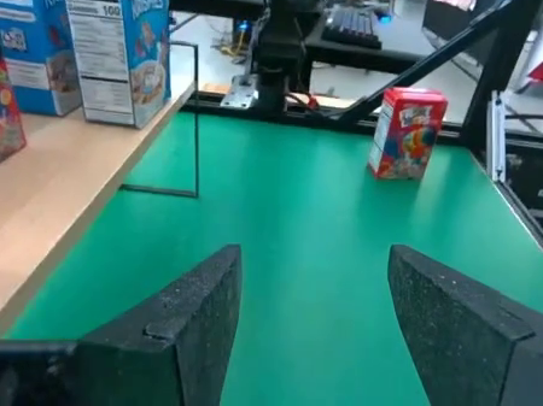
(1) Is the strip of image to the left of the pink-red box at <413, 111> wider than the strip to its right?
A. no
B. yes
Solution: B
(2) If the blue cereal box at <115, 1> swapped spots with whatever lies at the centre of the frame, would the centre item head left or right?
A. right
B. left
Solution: B
